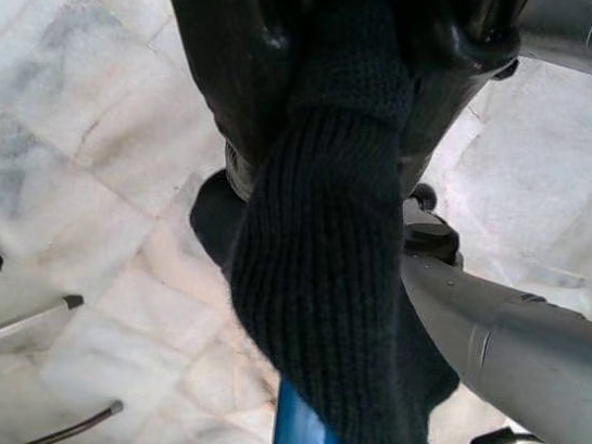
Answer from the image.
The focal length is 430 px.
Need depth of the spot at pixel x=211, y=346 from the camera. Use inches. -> I'd say 37.7 in.
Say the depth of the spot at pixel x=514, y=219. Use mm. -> Estimated at 875 mm.
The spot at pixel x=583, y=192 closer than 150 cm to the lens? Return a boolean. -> true
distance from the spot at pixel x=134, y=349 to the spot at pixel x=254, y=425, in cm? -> Around 34.2 cm, point to point.
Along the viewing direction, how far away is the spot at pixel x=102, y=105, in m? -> The depth is 0.788 m.
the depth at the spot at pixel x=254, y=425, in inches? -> Around 40.9 in.
